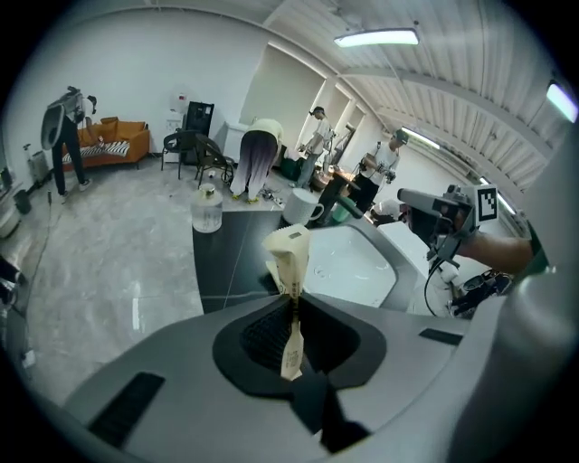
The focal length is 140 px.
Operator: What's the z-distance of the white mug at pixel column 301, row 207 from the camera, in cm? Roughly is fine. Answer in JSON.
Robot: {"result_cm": 36}
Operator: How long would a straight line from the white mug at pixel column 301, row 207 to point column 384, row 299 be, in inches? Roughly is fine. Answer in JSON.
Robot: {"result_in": 14}
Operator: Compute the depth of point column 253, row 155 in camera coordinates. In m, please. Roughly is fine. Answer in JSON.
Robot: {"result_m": 1.27}
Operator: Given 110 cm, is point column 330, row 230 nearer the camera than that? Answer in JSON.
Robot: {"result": true}
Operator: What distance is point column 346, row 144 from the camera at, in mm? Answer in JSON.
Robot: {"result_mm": 3788}
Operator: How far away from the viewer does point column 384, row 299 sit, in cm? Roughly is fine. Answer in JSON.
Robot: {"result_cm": 33}
